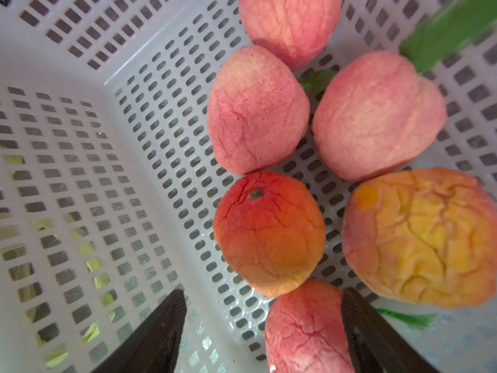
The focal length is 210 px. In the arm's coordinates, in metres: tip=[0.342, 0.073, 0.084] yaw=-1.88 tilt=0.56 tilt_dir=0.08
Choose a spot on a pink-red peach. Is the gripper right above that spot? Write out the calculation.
Pink-red peach: pixel (308, 330)
Spot straight below the gripper: (269, 286)
Error right in the image: about 0.020 m
Error up in the image: about -0.021 m
Image right, in the arm's axes = (cos(yaw), sin(yaw)) = (cos(-1.88), sin(-1.88)) = (-0.304, -0.953)
Image up, in the arm's axes = (-sin(yaw), cos(yaw)) = (0.953, -0.304)
Move = error right * image right + error up * image up = 0.020 * (-0.304, -0.953) + (-0.021) * (0.953, -0.304) = (-0.026, -0.013) m
Target = tip + move = (0.342, 0.073) + (-0.026, -0.013) = (0.316, 0.060) m
Distance to move = sqrt((-0.026)^2 + (-0.013)^2) = 0.029 m
Lined up (within 0.02 m)? 0.029 >= 0.02, so no
